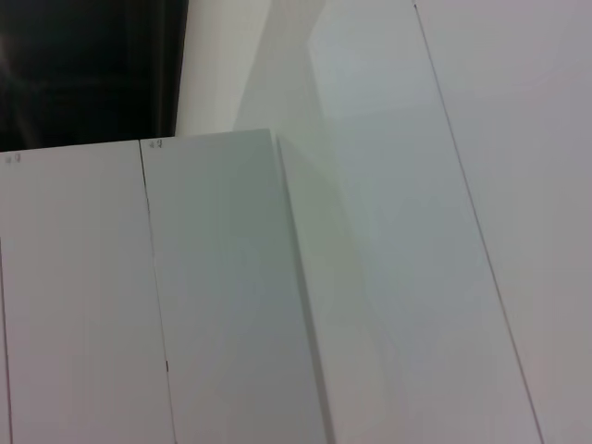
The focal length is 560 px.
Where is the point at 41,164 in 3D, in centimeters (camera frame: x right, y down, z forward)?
(-67.3, -15.4, 145.6)

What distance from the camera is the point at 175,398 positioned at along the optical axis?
1.293m

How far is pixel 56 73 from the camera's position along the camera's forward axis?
3.734 metres

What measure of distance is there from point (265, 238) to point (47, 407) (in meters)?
0.633

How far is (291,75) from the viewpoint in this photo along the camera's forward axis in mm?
1318

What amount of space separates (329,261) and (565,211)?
67.3 cm

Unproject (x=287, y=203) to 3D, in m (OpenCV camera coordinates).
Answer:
(-0.041, -0.054, 1.507)

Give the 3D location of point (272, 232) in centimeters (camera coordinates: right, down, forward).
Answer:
(-7.9, 2.3, 146.9)

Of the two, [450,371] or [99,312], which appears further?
[99,312]

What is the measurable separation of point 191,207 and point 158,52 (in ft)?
6.766

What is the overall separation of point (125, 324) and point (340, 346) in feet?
1.745

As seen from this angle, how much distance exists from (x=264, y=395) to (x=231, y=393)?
2.97 inches

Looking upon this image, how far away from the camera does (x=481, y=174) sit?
0.662 m

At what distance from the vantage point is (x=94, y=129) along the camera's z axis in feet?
13.582

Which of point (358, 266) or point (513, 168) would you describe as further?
point (358, 266)

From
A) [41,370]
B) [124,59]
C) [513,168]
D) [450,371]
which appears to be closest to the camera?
[513,168]

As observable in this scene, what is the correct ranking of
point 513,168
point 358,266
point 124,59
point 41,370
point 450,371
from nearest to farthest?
point 513,168 < point 450,371 < point 358,266 < point 41,370 < point 124,59

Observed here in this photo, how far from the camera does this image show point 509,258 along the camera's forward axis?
24.69 inches

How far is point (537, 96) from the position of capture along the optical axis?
567 millimetres

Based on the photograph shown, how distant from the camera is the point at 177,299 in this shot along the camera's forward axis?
1.377 meters

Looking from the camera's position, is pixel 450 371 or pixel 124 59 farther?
pixel 124 59

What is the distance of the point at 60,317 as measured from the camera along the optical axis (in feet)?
4.351

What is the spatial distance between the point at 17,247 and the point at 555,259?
124.1 centimetres
